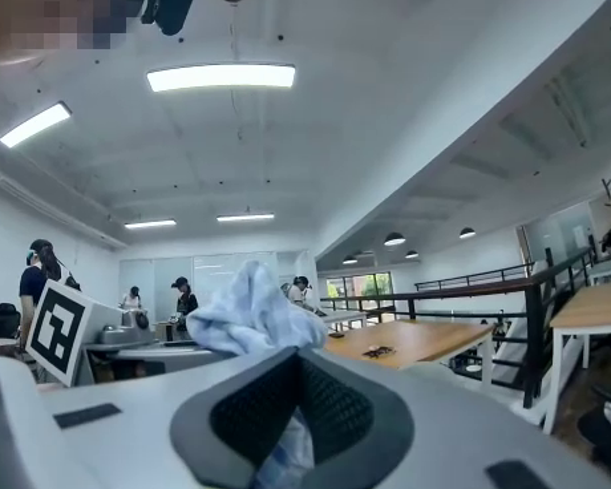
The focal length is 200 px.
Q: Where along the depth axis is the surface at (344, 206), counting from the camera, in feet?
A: 12.1 ft
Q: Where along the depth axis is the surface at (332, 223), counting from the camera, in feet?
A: 14.2 ft
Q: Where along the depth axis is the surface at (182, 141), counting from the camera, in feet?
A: 9.6 ft
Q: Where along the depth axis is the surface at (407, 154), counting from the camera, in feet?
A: 6.3 ft
